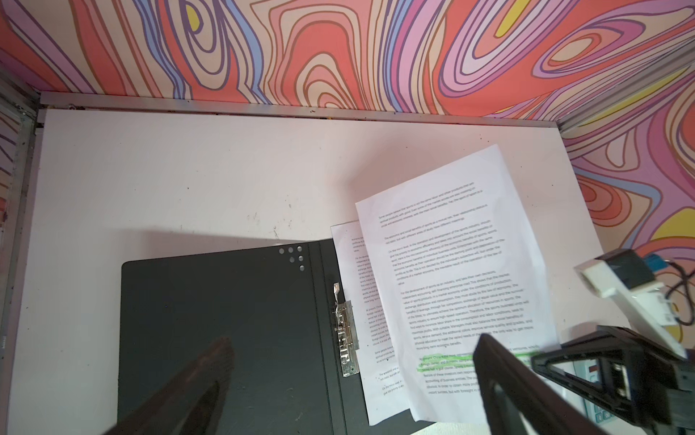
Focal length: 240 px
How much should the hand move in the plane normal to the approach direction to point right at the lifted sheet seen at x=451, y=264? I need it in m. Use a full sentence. Move the gripper 0.134 m to the right and 0.105 m down.
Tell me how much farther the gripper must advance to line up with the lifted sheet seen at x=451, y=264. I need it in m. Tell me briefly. Estimated 0.189 m.
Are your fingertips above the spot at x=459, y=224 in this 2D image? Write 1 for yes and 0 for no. 0.
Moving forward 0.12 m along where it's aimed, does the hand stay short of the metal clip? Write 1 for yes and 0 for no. 1
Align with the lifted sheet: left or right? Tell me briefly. It's right for the lifted sheet.
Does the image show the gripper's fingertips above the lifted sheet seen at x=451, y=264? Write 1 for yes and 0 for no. 0.
